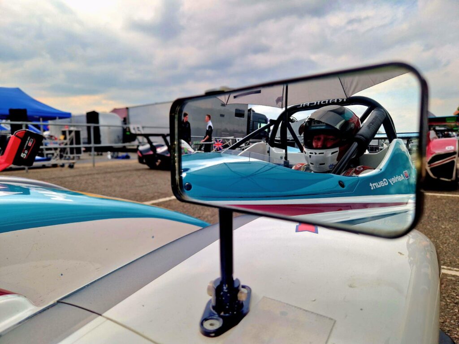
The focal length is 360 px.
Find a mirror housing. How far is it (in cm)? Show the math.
Position in the image: (317, 183)
Endpoints: (171, 163), (425, 145)
Span in the image = √((425 − 171)² + (163 − 145)²) = 255 px
True span ≈ 17.0 cm
Distance from the camera = focal length × true span ÷ span in the image = 360 × 17.0 ÷ 255 = 24.0 cm
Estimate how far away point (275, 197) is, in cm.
24.8
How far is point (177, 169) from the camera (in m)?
0.262
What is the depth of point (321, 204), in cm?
24.8
